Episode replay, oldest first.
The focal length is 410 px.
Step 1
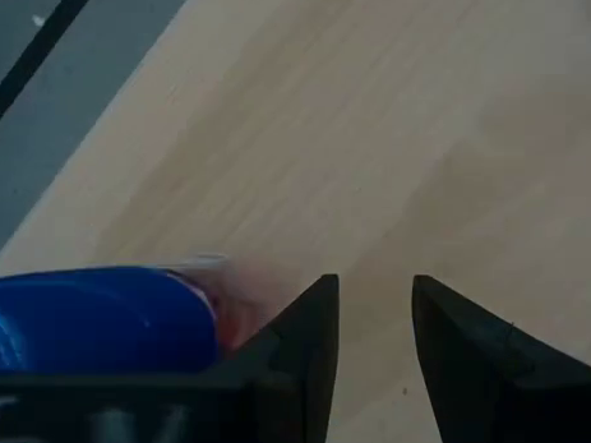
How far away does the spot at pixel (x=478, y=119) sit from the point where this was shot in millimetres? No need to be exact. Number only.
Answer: 137
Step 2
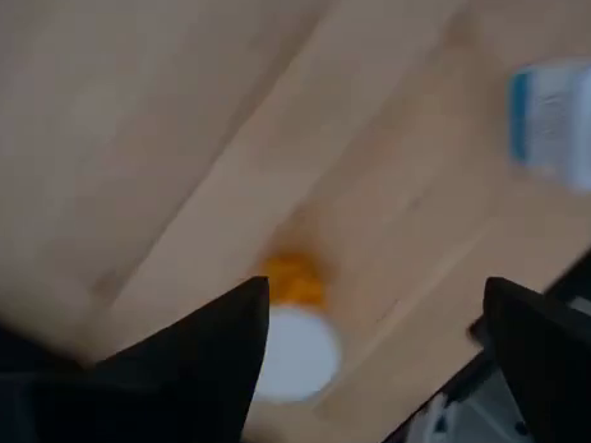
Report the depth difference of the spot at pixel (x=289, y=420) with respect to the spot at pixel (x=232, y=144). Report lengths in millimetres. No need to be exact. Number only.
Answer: 66
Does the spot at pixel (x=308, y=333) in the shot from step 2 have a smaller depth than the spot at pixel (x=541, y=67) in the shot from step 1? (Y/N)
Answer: N
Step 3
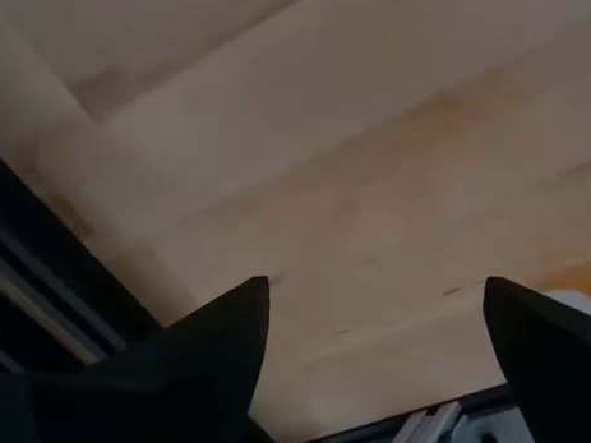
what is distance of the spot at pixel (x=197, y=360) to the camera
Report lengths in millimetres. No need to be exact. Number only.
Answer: 68
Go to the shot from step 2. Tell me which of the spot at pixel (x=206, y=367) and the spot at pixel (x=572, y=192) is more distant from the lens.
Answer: spot at pixel (x=572, y=192)
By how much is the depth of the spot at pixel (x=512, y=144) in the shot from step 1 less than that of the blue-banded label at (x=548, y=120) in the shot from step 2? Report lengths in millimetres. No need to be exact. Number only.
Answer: 28
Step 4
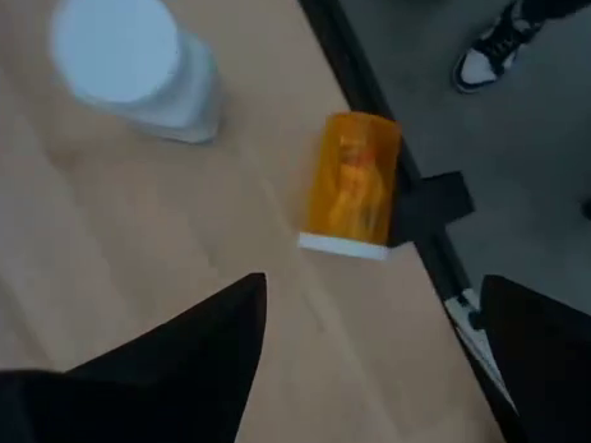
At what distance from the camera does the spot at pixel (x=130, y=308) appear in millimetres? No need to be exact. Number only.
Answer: 226
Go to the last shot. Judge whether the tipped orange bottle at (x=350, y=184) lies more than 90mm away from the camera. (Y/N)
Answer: Y
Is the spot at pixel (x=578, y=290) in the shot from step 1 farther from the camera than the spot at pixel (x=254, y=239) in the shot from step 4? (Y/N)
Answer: N
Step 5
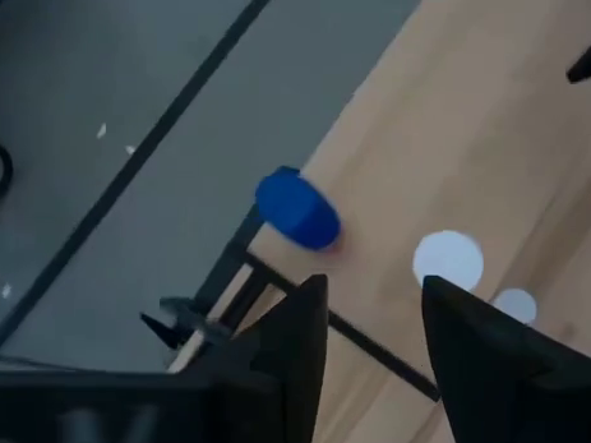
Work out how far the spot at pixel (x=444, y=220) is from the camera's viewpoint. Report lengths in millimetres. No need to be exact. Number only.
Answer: 331
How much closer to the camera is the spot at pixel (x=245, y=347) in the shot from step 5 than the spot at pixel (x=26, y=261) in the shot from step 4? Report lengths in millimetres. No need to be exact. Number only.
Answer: 154
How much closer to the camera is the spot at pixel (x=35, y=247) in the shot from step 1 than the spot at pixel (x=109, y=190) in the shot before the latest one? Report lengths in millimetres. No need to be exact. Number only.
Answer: 51
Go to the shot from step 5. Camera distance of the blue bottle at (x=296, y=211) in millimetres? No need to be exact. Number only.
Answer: 273
